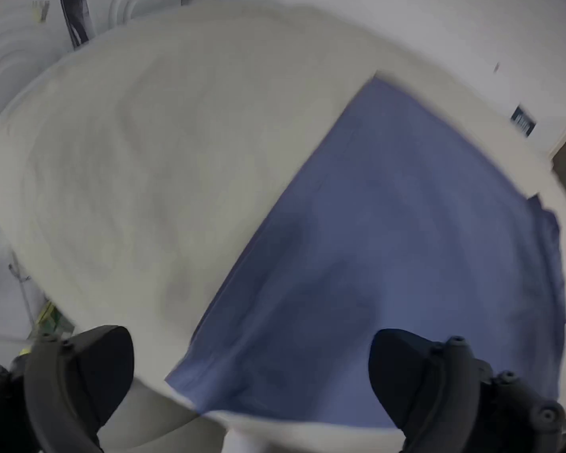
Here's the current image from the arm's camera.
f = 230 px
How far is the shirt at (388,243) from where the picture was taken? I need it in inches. 7.4 in
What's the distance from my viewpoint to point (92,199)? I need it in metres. 0.155 m
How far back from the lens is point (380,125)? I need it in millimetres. 263 mm
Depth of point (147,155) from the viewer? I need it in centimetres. 18.3 cm
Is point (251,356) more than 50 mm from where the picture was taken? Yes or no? yes
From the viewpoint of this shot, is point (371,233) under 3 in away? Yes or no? no
